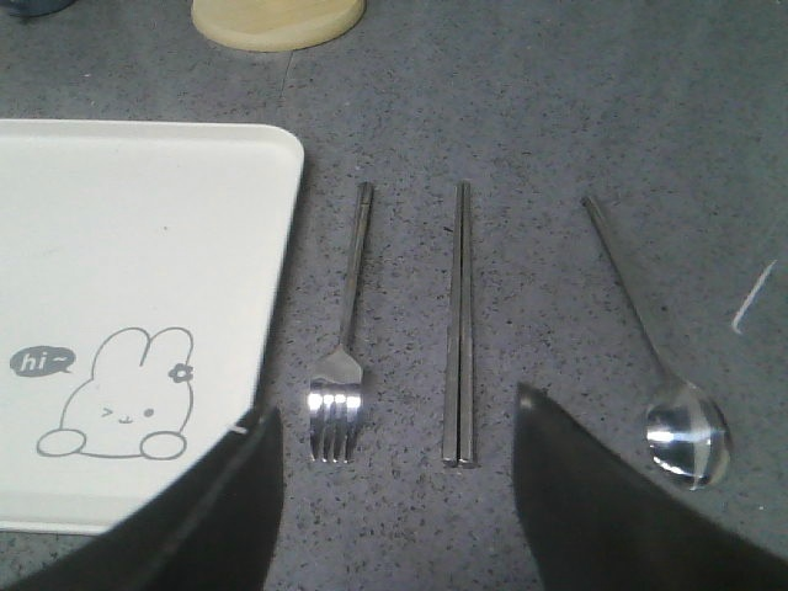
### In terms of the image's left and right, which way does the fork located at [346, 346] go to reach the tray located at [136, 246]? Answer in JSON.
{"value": "left"}

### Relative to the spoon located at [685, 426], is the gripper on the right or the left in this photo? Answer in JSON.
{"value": "left"}

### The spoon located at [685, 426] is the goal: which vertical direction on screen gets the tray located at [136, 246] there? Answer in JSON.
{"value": "down"}

